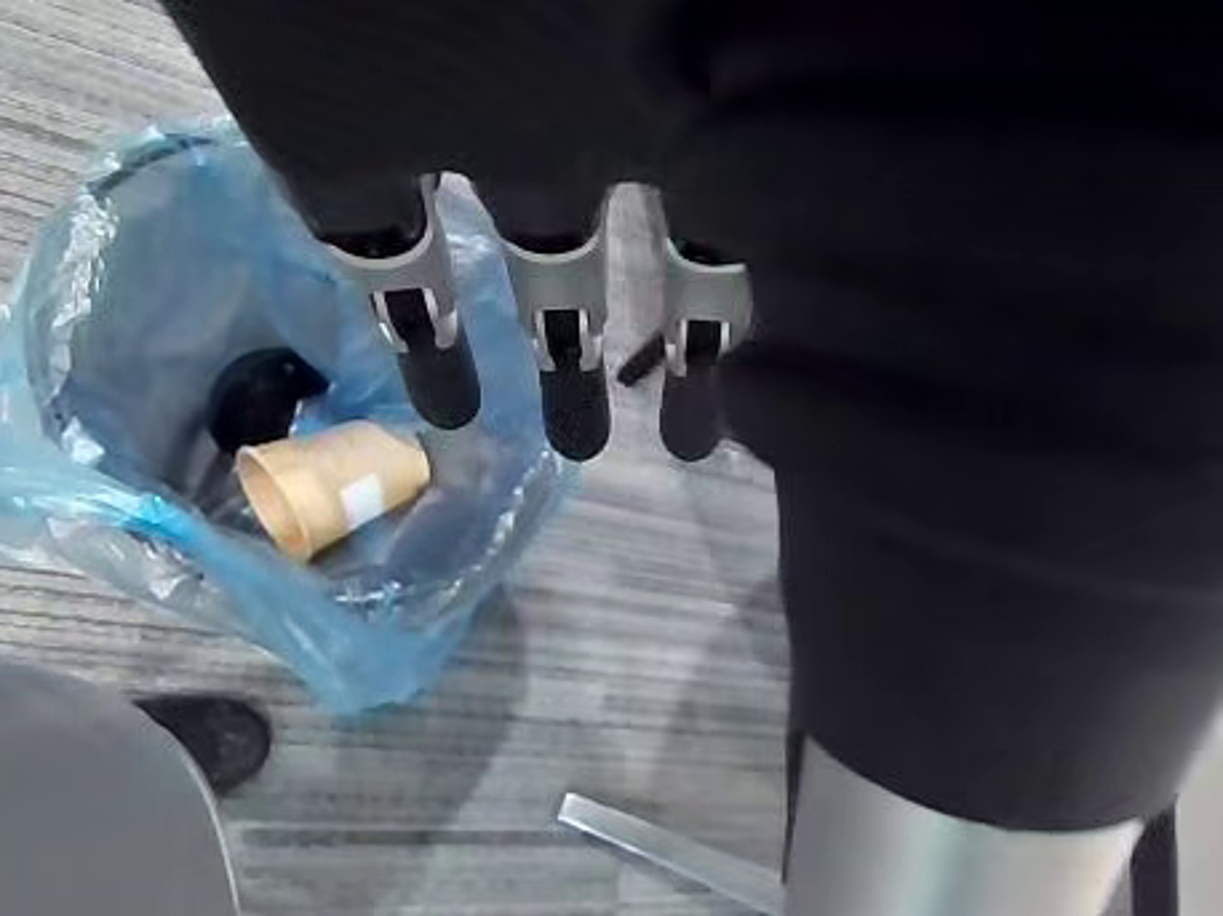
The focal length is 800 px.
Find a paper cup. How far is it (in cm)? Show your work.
Pixel: (332, 487)
Endpoints: (317, 437), (361, 525)
Apparent size = √((361 - 317)² + (525 - 437)²) = 98 px
Real size ≈ 6.5 cm
Distance = focal length · real size / apparent size = 800 · 6.5 / 98 = 53.1 cm
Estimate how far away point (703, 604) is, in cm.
70.4
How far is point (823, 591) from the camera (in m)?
0.068
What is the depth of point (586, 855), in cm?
62.4
